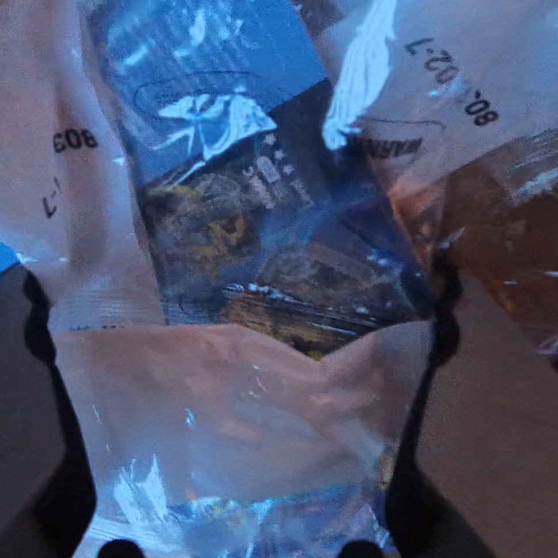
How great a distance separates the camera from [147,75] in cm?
9.6

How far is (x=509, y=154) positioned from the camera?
0.11 meters

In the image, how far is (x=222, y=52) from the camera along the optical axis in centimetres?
9.5

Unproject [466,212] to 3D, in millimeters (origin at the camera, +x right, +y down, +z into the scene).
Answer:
(44, -16, 118)

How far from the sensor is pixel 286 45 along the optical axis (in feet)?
0.31

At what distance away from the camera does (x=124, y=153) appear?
10.0 cm

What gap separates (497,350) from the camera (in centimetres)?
9.7

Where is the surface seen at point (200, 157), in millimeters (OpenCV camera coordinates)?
(-18, -27, 104)

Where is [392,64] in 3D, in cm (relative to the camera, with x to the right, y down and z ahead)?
(2.2, -4.2, 9.6)

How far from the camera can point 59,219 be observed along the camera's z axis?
9.9cm

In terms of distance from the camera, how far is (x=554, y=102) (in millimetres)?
92

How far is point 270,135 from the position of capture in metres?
0.10
